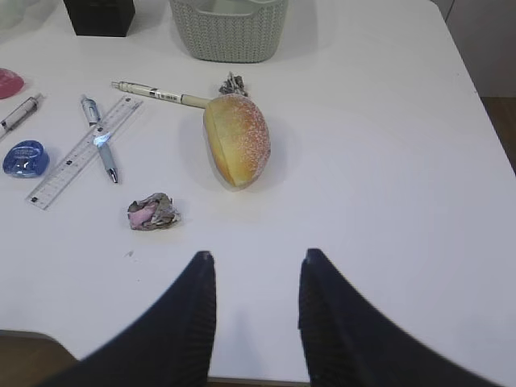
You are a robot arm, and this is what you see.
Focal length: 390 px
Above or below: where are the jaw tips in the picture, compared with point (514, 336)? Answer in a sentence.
In the picture, the jaw tips are above point (514, 336).
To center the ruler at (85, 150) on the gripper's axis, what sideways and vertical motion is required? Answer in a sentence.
In the gripper frame, pointing the fingers straight at the ruler at (85, 150) calls for a shift of 177 mm to the left and 76 mm down.
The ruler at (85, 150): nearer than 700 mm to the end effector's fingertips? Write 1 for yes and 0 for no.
1
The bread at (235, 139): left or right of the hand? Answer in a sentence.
From the hand's current position, the bread at (235, 139) is to the left.
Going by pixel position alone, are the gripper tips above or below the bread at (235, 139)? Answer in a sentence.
In the 2D image, the gripper tips are below the bread at (235, 139).
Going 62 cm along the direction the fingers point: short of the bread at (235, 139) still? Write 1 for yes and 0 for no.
0
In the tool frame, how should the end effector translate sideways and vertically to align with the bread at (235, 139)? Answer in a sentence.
Aligning the claw with the bread at (235, 139) in the tool frame takes 14 mm to the left and 48 mm down.
